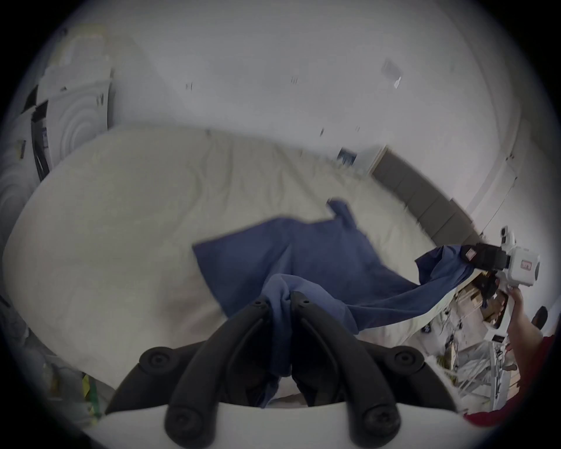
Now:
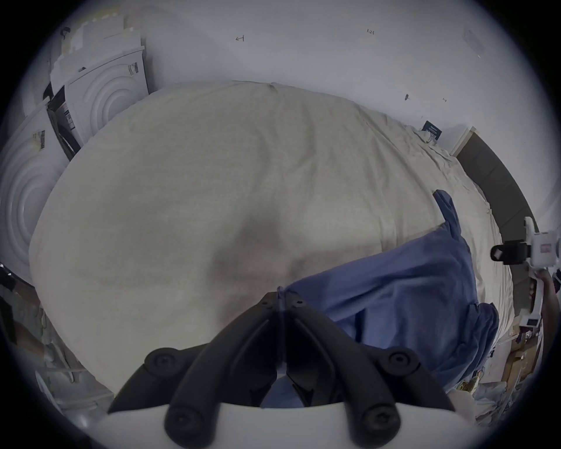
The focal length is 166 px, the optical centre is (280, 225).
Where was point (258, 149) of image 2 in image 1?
[193, 183]
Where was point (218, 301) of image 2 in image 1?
[170, 264]
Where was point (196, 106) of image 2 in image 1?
[150, 146]
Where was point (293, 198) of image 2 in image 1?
[213, 211]
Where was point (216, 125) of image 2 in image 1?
[165, 164]
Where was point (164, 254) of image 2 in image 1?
[137, 242]
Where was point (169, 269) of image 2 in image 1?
[140, 250]
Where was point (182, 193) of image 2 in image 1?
[146, 209]
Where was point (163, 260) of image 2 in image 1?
[136, 245]
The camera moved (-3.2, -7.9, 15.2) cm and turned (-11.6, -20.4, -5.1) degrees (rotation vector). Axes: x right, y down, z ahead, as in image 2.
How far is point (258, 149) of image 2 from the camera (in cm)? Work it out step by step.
In image 1: (193, 183)
Lens distortion: too large to triangulate
Depth by eye ≈ 28.0 cm
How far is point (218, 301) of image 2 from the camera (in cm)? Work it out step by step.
In image 1: (170, 264)
Lens distortion: too large to triangulate
Depth by eye ≈ 15.3 cm
